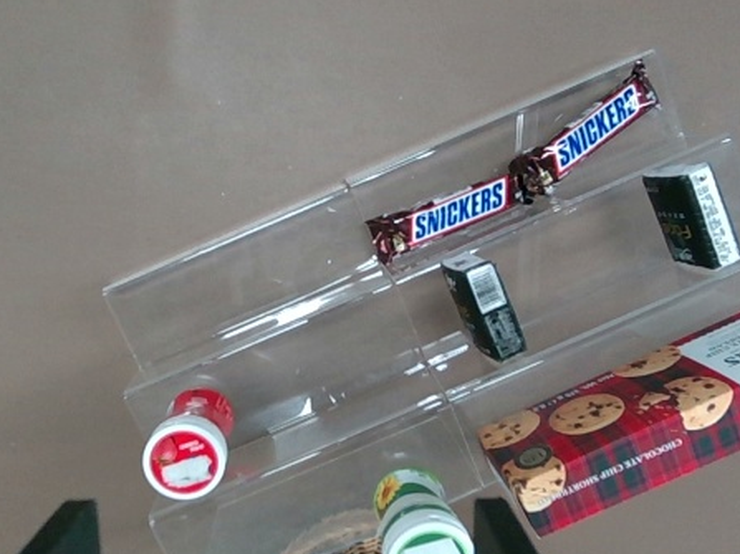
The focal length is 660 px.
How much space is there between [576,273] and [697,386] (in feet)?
0.736

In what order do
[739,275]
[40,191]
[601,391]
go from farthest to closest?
[40,191] → [739,275] → [601,391]

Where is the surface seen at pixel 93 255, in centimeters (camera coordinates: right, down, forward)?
(-23.9, -1.9, 55.5)

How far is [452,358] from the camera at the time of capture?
0.598 metres

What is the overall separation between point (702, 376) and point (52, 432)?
51.3 cm

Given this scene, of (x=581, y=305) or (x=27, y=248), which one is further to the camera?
(x=581, y=305)

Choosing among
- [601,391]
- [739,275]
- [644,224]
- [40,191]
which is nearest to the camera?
[601,391]

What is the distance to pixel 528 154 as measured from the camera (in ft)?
1.724

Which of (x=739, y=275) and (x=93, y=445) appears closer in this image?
(x=739, y=275)

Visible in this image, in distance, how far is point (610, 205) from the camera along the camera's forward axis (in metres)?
0.604

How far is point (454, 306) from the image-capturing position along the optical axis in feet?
1.907

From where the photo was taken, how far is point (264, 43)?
55.2 centimetres

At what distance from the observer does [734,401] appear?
1.259ft

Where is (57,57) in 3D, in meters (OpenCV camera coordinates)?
(-0.260, -0.183, 0.536)

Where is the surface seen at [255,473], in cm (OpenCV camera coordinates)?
(-8.8, 15.1, 49.9)

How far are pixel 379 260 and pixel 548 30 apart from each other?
0.255 m

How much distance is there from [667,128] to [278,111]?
13.42 inches

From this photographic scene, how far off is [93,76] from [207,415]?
308 millimetres

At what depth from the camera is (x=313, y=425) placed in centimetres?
58.3

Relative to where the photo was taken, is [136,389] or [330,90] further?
[330,90]

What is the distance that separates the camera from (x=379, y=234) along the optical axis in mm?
509

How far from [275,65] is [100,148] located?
6.48 inches

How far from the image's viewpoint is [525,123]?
584 millimetres
